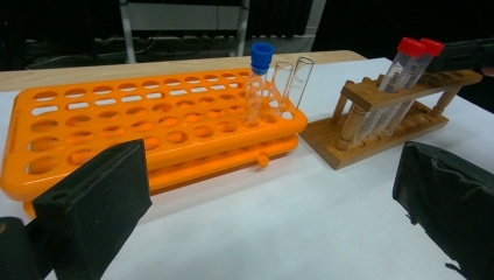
- To be horizontally centred in the wrist-camera photo, does the wooden rack at [327, 134] need to move right or left?
= left
- From the wooden rack at [327, 134], which vertical direction in the image leads to the blue cap at [261, 49]? Say up or down.
= up
- Fingers open to 28mm. Is the blue cap at [261, 49] too wide for them? Yes or no?
= no
- relative to the orange rack at [177, 111], is the wooden rack at [327, 134] left or right in the picture?
= right
- Depth from the camera, the blue cap at [261, 49] as reference: is the wooden rack at [327, 134] farther or closer?
= farther
- To get to the blue cap at [261, 49], must the orange rack at [177, 111] move right or left in the picture?
= right
